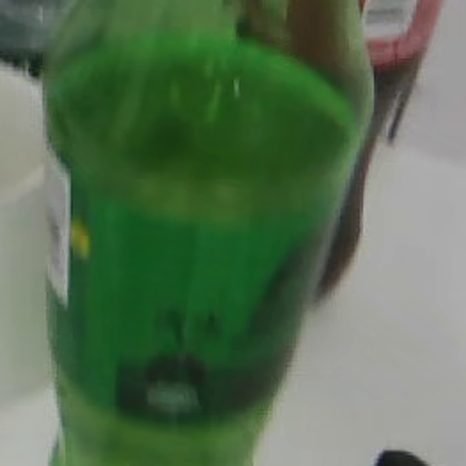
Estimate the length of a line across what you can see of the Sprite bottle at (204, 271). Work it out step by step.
True size: about 5.0 cm
Edges: (50, 271), (319, 271)
Apparent size = 319 - 50 = 269 px
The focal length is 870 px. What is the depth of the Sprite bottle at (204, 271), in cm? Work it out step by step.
Distance from the camera = focal length * true size / apparent size = 870 * 5.0 / 269 = 16.2 cm
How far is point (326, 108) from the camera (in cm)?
13.8
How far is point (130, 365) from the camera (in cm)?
16.3
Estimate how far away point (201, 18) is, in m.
0.13
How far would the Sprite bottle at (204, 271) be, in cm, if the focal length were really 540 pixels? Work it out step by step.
Distance from the camera = focal length * true size / apparent size = 540 * 5.0 / 269 = 10.0 cm
